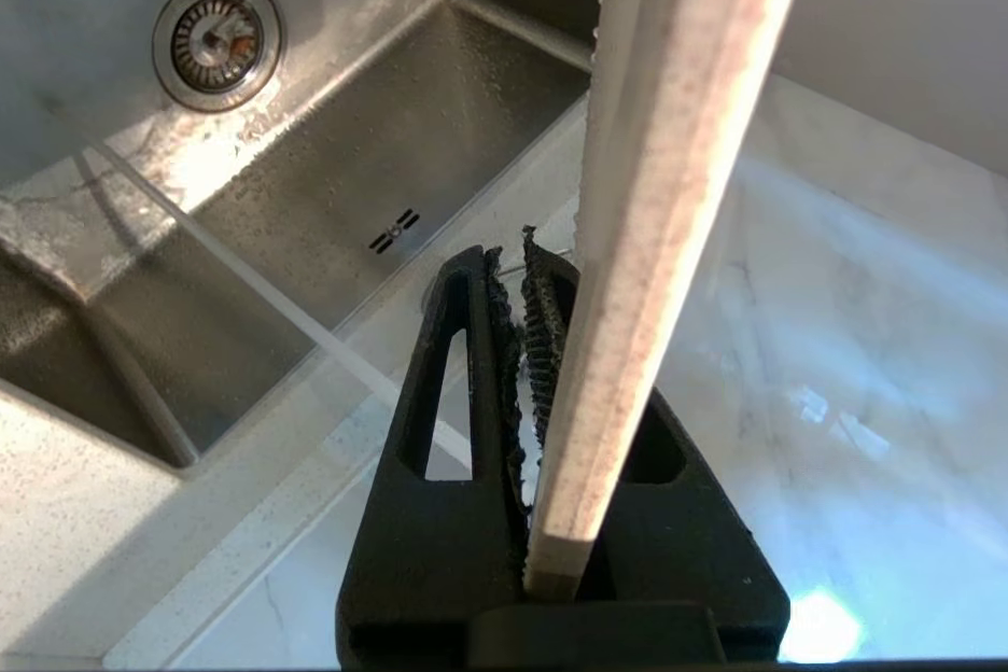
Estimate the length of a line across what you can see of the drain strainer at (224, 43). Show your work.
Actual size ≈ 11.3 cm
Endpoints: (153, 43), (280, 43)
Apparent size = 280 - 153 = 127 px
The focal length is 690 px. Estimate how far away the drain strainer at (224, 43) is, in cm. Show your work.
Distance from the camera = focal length × actual size / apparent size = 690 × 11.3 / 127 = 61.4 cm
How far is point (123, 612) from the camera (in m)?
0.550
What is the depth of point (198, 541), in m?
0.571
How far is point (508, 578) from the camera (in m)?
0.073
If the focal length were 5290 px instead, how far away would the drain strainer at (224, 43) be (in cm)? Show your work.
Distance from the camera = focal length × actual size / apparent size = 5290 × 11.3 / 127 = 470.7 cm
